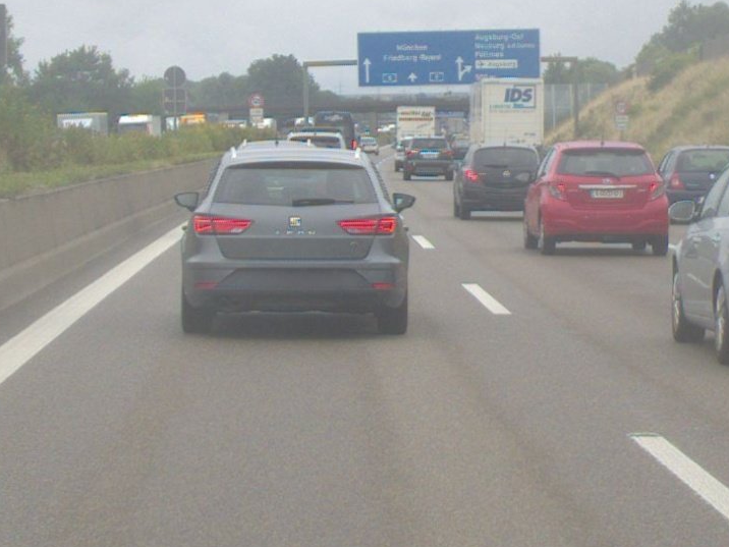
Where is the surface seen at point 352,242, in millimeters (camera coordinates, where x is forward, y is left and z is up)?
(24536, 82, 214)

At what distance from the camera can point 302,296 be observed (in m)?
24.4

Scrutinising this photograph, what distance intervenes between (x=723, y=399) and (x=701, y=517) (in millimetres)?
6293

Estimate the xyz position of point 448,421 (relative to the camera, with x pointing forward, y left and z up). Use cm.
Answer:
(1863, -45, -78)

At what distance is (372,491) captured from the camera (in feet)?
49.6

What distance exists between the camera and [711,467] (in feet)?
53.3

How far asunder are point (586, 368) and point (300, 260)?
254cm

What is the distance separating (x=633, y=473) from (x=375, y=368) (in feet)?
22.7

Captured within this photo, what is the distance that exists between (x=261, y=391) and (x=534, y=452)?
155 inches

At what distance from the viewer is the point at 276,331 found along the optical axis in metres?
26.5

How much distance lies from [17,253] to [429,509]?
15772 millimetres

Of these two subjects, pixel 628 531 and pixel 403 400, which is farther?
pixel 403 400

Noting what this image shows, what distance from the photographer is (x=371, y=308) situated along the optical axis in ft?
80.9

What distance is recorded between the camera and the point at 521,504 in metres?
14.5

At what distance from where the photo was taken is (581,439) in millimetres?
17634

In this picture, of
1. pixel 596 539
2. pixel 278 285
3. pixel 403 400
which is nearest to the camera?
pixel 596 539

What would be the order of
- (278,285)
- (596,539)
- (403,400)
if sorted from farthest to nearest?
(278,285) → (403,400) → (596,539)

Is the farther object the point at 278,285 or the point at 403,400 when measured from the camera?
the point at 278,285

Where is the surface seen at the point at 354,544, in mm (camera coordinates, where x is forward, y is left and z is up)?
(13276, 37, -1021)

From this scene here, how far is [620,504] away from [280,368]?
8296mm

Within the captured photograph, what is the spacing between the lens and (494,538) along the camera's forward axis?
43.9 feet

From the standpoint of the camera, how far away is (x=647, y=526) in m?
13.7

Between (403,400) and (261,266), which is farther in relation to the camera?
(261,266)
